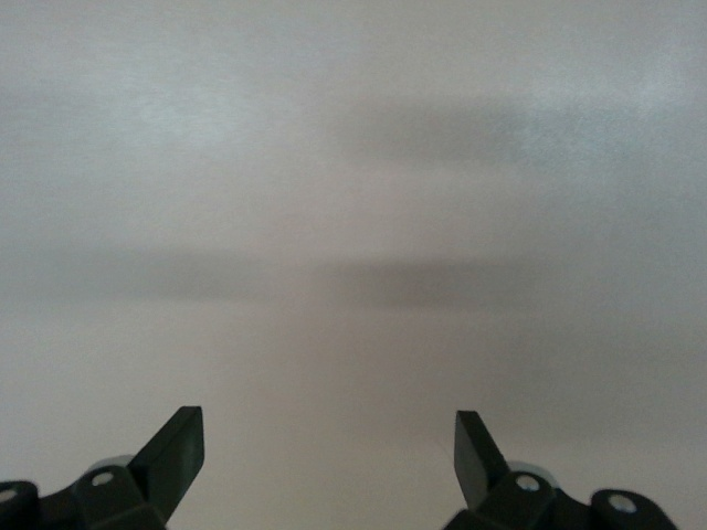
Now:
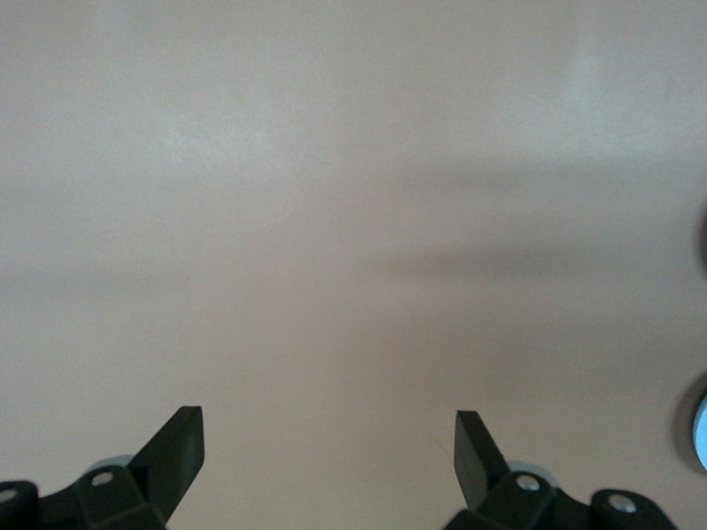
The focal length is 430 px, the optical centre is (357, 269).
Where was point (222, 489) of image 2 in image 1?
out of view
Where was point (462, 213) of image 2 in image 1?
[429, 322]
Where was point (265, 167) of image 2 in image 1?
[90, 230]
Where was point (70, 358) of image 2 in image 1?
out of view
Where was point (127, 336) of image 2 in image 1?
out of view
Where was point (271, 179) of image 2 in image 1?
[101, 251]
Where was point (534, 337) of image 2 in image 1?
hidden
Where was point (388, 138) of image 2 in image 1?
[308, 195]
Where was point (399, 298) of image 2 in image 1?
[322, 440]
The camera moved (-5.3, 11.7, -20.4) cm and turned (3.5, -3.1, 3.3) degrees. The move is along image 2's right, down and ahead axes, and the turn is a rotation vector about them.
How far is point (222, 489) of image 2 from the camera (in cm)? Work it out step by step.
Same point in image 1: out of view, so can't triangulate
Depth ≈ 59.8 cm
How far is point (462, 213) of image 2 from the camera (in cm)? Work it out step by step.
Same point in image 1: (429, 322)
Lens distortion: small
With the camera's turn undone = (429, 322) rotated by (-3.5, 3.1, -3.3) degrees = (458, 345)
Parallax in y = 345 − 213 = 132 px
Pixels from centre = 345 − 269 = 76 px
Depth = (focal length × move down − pixels from centre × move ahead) / parallax = (430 × 11.7 − 76 × (-20.4)) / 132 = (5031 − (-1550.4)) / 132 = 6581.4 / 132 = 49.9 cm
